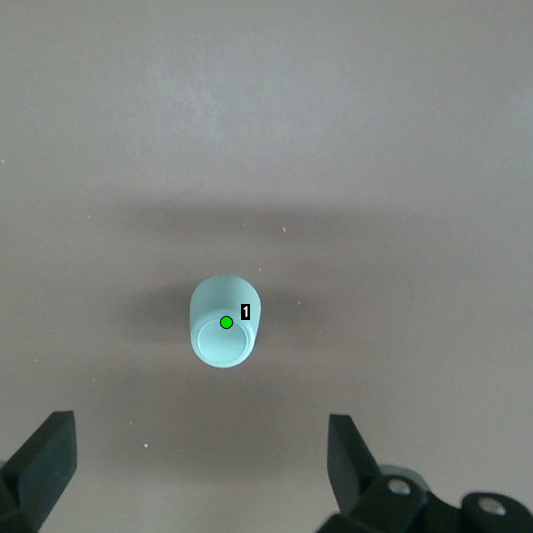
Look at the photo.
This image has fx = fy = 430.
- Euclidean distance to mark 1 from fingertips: 21 centimeters.
